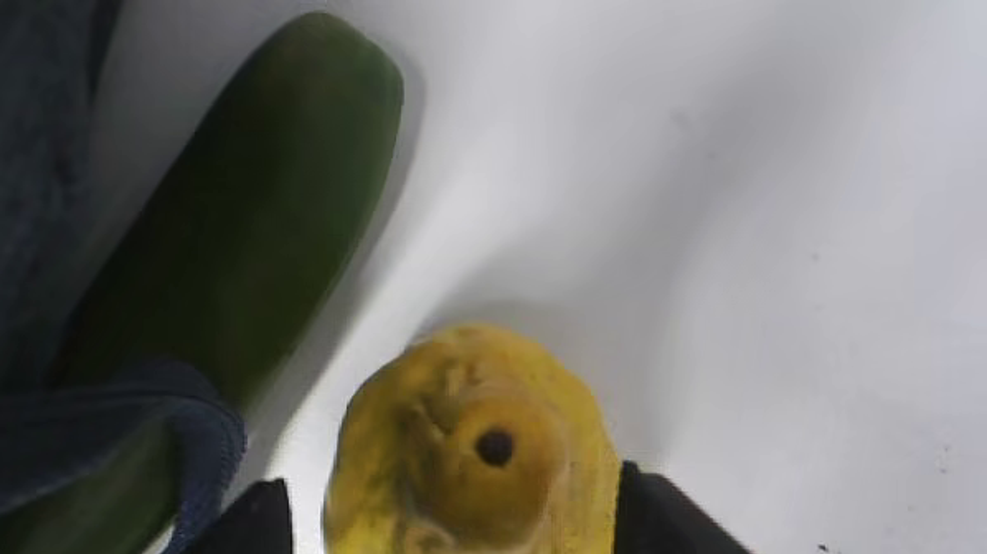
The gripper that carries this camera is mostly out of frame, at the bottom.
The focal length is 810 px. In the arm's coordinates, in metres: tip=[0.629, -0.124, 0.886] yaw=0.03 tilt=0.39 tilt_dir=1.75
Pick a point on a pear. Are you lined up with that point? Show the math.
Pear: at (474, 520)
Going straight down, the gripper lands at: (459, 506)
Offset right in the picture ≈ 0.002 m
Offset up in the picture ≈ -0.002 m
Picture right, in the arm's axes = (cos(yaw), sin(yaw)) = (cos(0.03), sin(0.03)) = (1.000, 0.030)
Picture up, in the arm's axes = (-sin(yaw), cos(yaw)) = (-0.030, 1.000)
Move = offset right · picture right + offset up · picture up = 0.002 · (1.000, 0.030) + (-0.002) · (-0.030, 1.000) = (0.002, -0.002) m
Target = tip + move = (0.629, -0.124) + (0.002, -0.002) = (0.631, -0.126) m
Length of the move = √(0.002² + (-0.002)²) = 0.003 m
Lined up (within 0.02 m)? 0.003 < 0.02, so yes
